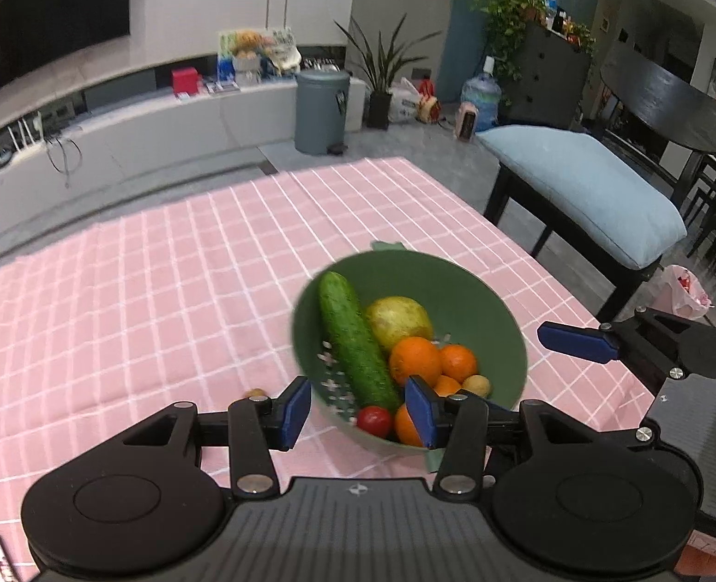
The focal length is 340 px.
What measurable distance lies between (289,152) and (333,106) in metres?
0.33

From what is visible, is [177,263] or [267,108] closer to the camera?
[177,263]

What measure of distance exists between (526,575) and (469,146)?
2.26m

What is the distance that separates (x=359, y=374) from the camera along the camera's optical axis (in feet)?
0.88

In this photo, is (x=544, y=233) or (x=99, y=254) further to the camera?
(x=544, y=233)

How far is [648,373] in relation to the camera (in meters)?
0.12

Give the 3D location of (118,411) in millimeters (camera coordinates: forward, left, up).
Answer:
(255, 229, -113)

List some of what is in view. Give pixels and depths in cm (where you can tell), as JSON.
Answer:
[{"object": "small brown fruit", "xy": [254, 393]}, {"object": "yellow-green round fruit", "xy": [400, 316], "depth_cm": 30.0}, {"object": "green bowl", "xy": [467, 288], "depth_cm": 32.5}, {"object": "small yellowish fruit", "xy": [477, 385]}, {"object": "red tomato", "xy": [374, 420], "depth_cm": 23.9}, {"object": "cucumber", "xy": [356, 343], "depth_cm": 27.4}]

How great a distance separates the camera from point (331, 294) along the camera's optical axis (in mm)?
286

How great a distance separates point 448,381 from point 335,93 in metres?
1.46

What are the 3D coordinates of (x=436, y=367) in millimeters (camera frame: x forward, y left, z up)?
(263, -62, -60)

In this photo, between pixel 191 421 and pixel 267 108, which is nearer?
pixel 191 421

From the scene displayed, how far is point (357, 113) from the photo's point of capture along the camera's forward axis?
1.75 m

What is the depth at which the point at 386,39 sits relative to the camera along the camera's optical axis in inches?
67.32

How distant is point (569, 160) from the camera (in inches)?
22.29

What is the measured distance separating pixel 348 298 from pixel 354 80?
178.5 cm

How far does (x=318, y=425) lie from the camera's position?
28.1cm

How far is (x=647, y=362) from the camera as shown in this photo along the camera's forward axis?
12.5 centimetres
